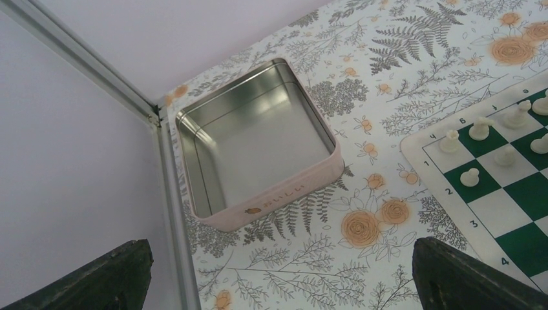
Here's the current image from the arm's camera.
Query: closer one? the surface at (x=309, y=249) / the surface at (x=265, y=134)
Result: The surface at (x=309, y=249) is in front.
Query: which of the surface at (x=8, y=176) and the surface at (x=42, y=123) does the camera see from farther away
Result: The surface at (x=42, y=123) is more distant.
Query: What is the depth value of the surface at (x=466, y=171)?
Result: 291 millimeters from the camera.
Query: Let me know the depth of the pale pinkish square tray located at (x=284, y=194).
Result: The camera is 317 millimeters from the pale pinkish square tray located at (x=284, y=194).
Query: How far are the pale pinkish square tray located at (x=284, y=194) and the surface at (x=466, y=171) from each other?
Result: Estimated: 194 millimeters.
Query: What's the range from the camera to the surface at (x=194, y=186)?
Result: About 363 millimeters.
